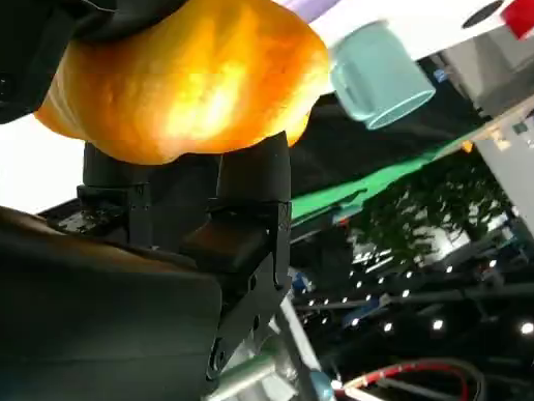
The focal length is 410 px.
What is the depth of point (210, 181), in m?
0.87
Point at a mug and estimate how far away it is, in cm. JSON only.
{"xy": [381, 85], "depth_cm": 41.3}
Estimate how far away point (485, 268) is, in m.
4.45
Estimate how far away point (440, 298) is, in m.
4.63
